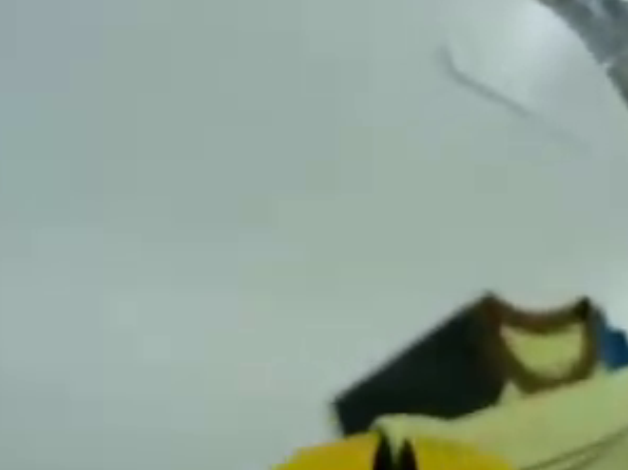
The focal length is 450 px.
In camera coordinates, the surface at column 256, row 148 has a depth of 23.5cm.
The surface at column 239, row 272 and the surface at column 462, row 393 sit about 12.5cm from each other.
The camera depth at the surface at column 140, row 268 is 17.4cm.
The actual distance between the surface at column 298, row 399 and the surface at column 64, row 66 is close to 20.3cm.
From where the picture was taken, the surface at column 298, row 399 is about 17.6cm away.
Ranking the surface at column 462, row 393 and the surface at column 344, row 93 by depth, the farther comes out as the surface at column 344, row 93.
